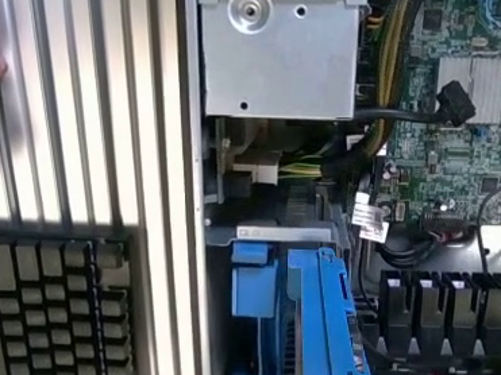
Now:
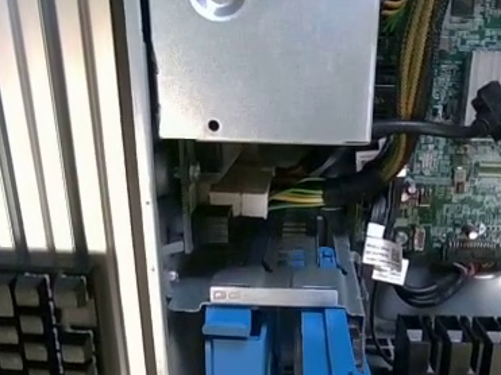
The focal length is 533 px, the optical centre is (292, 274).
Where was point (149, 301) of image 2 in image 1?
[194, 233]
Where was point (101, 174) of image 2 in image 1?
[137, 158]
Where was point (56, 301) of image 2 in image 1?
[98, 263]
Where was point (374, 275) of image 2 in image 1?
[361, 234]
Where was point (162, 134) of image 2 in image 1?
[208, 111]
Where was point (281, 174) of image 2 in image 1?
[287, 156]
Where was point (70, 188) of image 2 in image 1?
[110, 169]
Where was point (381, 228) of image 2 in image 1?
[366, 196]
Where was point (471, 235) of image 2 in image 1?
[442, 208]
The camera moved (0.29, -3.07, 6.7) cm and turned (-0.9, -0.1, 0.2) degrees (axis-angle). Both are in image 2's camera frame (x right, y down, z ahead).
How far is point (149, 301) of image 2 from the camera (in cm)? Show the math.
Same point in image 1: (194, 233)
Lens distortion: small
Corrected for the turn = (194, 233) rotated by (0.9, 0.1, -0.2) degrees = (195, 225)
Disparity in y = 225 - 301 = -76 px
Pixels from centre = 225 - 274 = -49 px
Depth = (focal length · move down - pixels from centre · move ahead) / disparity = (533 · (-3.07) - (-49) · 6.7) / (-76) = (-1636.31 - (-328.3)) / (-76) = -1308.01 / (-76) = 17.2 cm
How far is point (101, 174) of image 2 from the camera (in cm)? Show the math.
Same point in image 1: (137, 158)
Lens distortion: small
Corrected for the turn = (137, 158) rotated by (0.9, 0.1, -0.2) degrees = (137, 150)
Disparity in x = 137 - 101 = 36 px
Pixels from centre = 137 - 292 = -155 px
Depth = (focal length · move right - pixels from centre · move ahead) / disparity = (533 · 0.29 - (-155) · 6.7) / 36 = (154.57 - (-1038.5)) / 36 = 1193.07 / 36 = 33.1 cm
